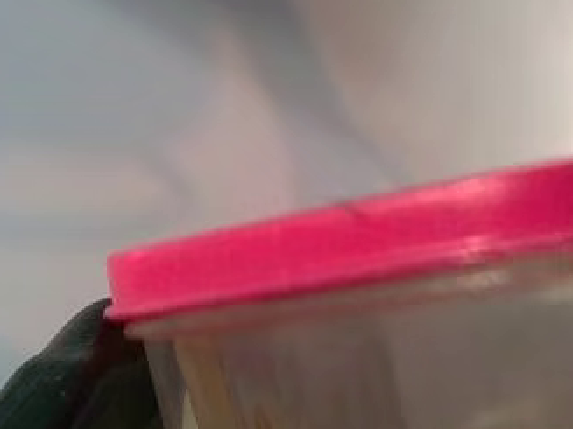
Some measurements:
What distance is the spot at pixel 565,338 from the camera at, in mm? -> 76mm.
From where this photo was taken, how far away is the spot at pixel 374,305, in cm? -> 8cm.
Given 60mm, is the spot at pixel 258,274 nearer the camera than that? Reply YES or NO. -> NO.
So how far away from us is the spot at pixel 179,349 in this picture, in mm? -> 83mm.
